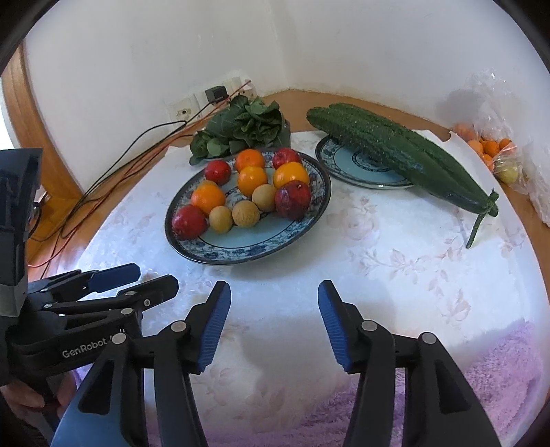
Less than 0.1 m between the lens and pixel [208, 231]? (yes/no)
No.
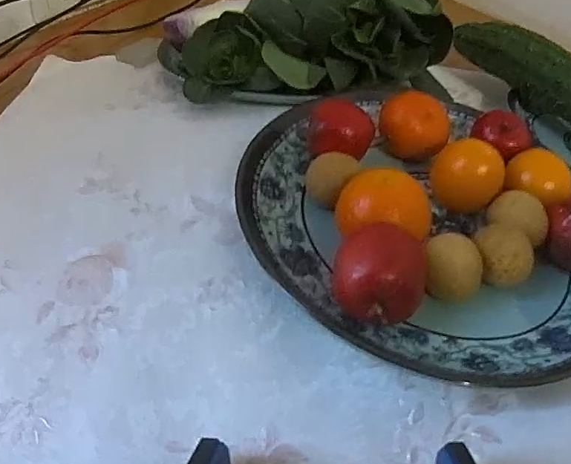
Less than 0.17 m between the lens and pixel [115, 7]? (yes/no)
No.
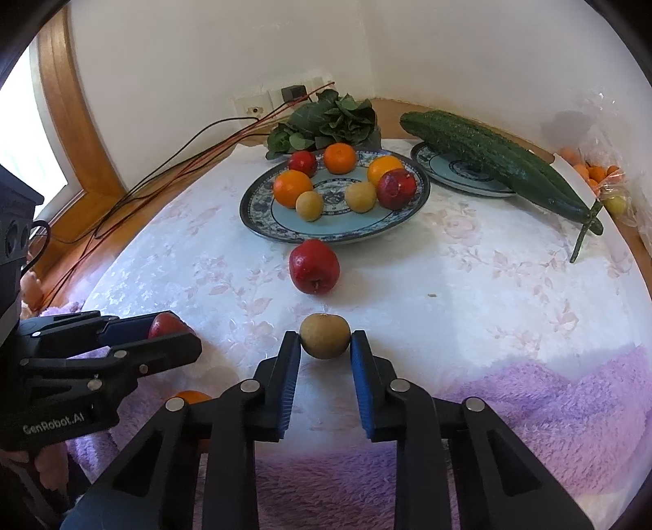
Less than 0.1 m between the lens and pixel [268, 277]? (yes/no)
No.
